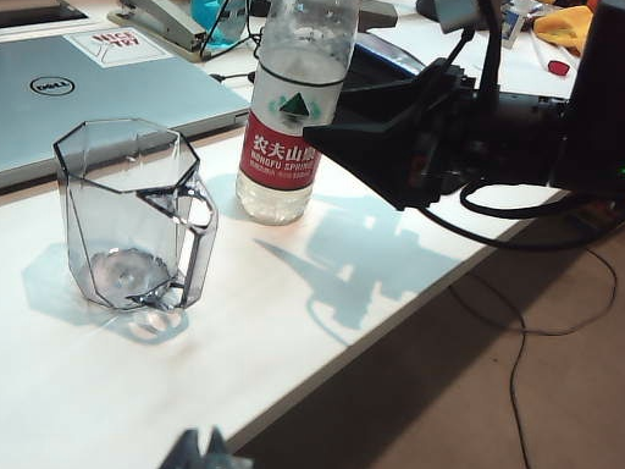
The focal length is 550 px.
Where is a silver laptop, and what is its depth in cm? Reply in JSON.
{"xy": [15, 95], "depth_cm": 50.6}
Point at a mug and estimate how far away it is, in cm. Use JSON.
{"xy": [133, 216], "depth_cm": 30.3}
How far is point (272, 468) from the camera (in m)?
1.079
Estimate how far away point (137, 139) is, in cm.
35.3
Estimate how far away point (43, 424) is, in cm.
29.3
